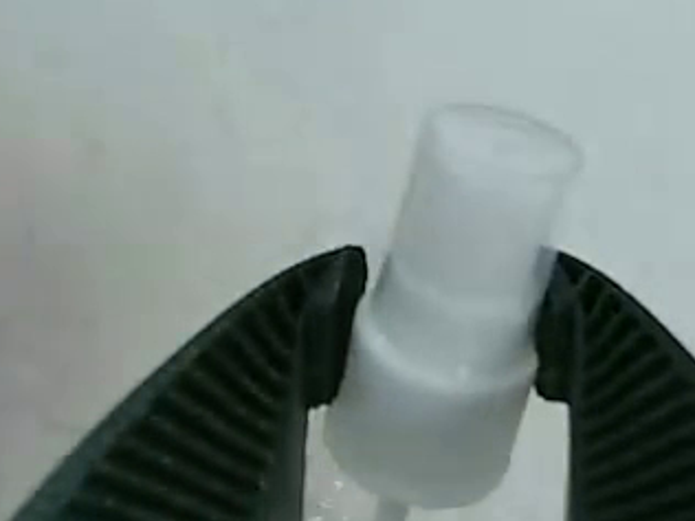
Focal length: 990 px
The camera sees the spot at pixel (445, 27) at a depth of 314 mm.
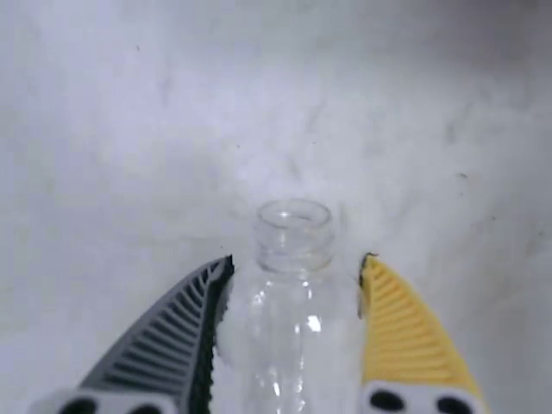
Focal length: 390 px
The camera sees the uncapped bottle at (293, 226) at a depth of 143 mm.
